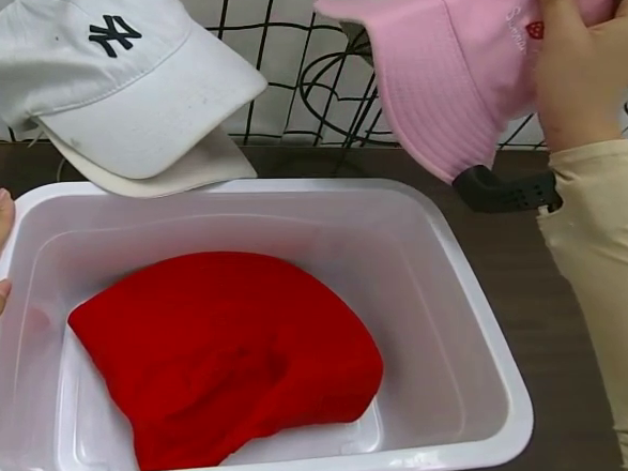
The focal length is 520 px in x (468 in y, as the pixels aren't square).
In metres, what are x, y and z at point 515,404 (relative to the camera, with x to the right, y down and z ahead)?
(0.120, 0.113, 0.363)

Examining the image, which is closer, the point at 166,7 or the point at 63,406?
the point at 166,7

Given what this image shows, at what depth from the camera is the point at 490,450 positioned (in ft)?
1.13

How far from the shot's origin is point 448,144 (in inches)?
14.98

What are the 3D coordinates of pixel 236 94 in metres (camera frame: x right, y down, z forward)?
(-0.055, -0.114, 0.370)

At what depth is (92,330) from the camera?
1.456ft

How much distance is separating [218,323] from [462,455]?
208 millimetres

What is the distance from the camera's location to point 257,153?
693 mm

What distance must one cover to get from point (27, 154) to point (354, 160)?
0.38 m

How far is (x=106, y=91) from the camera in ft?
1.17

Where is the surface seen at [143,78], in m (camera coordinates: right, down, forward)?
(-0.123, -0.127, 0.357)

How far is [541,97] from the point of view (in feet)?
1.17

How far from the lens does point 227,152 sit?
45.1 cm

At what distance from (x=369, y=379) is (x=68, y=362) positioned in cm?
26.3

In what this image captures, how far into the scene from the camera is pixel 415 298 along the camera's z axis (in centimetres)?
46.0

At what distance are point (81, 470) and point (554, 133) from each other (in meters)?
0.44

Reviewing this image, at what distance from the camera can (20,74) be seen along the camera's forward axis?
355 mm

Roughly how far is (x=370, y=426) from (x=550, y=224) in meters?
0.27

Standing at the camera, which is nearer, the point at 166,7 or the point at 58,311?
the point at 166,7

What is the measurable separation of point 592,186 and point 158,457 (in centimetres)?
35.9
